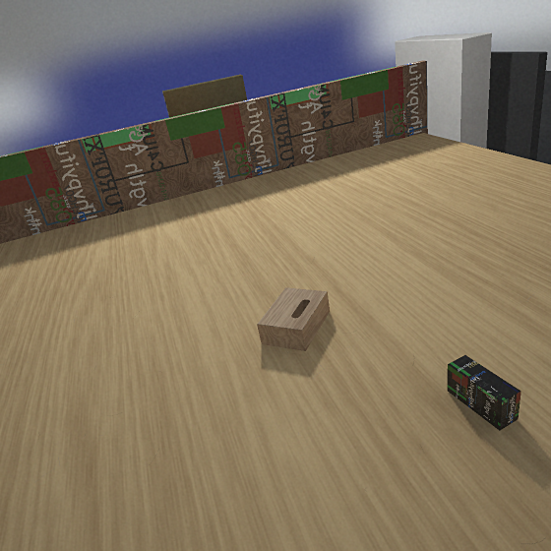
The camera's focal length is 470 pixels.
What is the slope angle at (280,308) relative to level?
Approx. 0°.
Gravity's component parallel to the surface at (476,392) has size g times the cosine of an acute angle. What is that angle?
Approx. 1°.
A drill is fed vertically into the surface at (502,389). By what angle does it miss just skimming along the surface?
Approx. 90°.
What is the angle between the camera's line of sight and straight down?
Approx. 62°.
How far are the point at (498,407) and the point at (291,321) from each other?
Approx. 208 millimetres.
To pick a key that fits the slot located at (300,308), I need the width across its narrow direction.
Approx. 10 millimetres.
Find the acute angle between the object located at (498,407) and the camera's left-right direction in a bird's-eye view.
Approx. 63°.
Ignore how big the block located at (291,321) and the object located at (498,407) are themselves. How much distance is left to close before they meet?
Approx. 142 millimetres.
